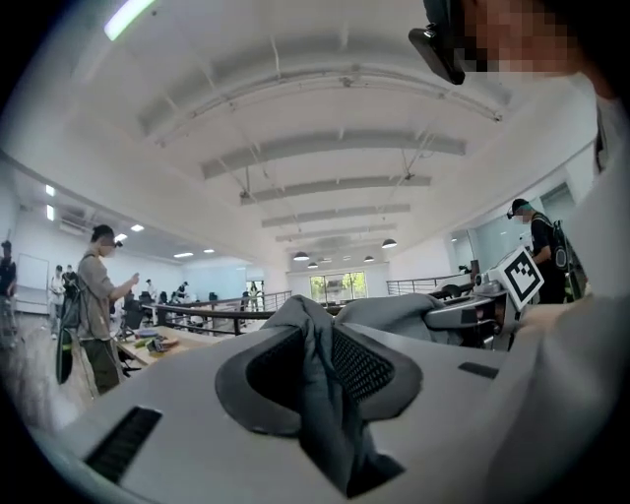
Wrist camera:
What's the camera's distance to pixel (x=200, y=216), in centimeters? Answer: 256.5
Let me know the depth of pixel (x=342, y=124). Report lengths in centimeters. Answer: 203.2
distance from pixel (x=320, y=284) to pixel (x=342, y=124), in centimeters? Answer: 565.5
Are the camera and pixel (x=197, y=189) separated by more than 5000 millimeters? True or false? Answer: false
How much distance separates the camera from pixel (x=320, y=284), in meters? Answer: 6.393
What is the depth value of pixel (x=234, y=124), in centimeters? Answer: 173.8
